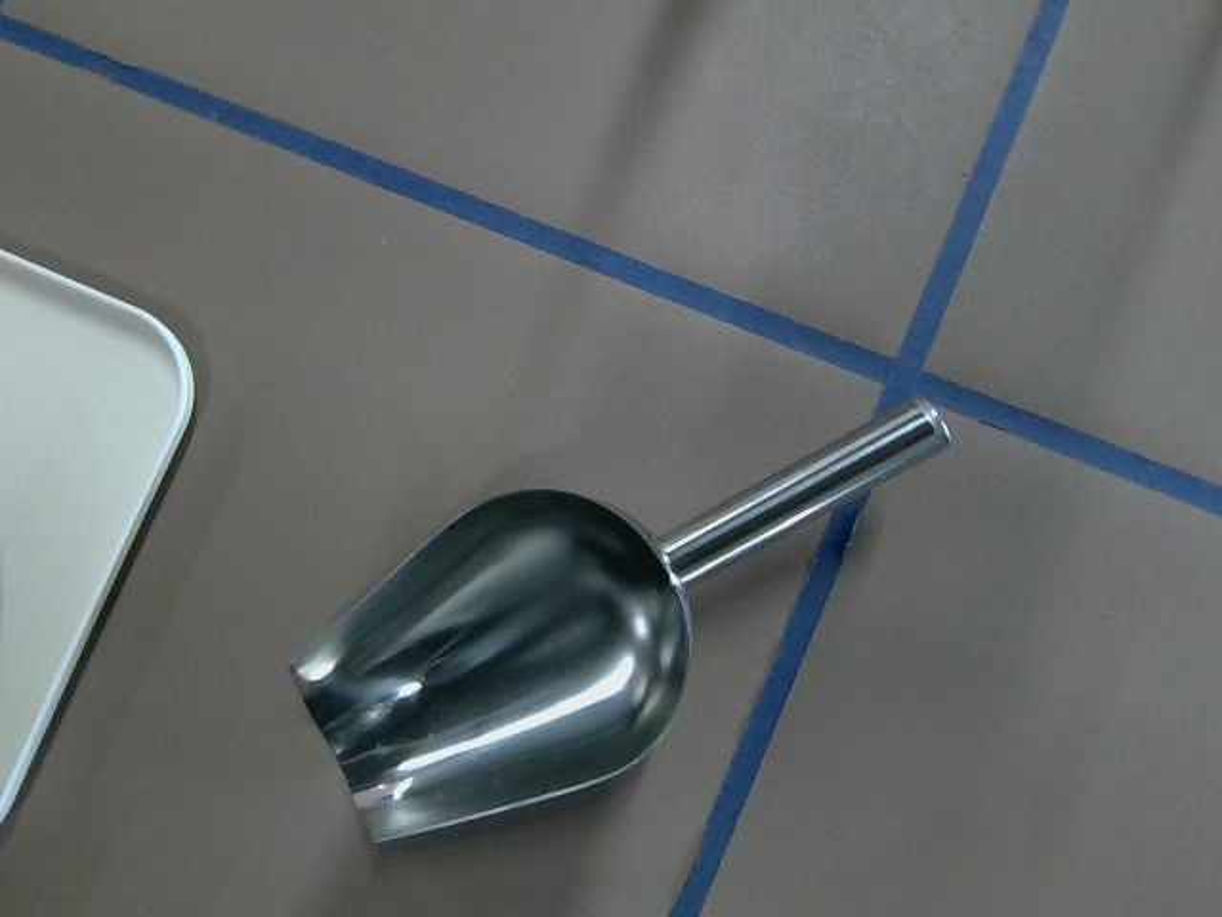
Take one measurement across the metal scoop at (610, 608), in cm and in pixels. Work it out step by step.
Physical size: about 23.9 cm
Endpoints: (331, 748), (948, 439)
Size in pixels = sqrt((948 - 331)^2 + (748 - 439)^2) = 690 px
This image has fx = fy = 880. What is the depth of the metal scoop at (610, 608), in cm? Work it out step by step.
Distance from the camera = focal length * physical size / size in pixels = 880 * 23.9 / 690 = 30.5 cm
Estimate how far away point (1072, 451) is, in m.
0.318
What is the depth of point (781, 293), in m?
0.330
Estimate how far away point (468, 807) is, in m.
0.302
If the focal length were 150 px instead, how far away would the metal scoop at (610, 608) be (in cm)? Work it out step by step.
Distance from the camera = focal length * physical size / size in pixels = 150 * 23.9 / 690 = 5.2 cm
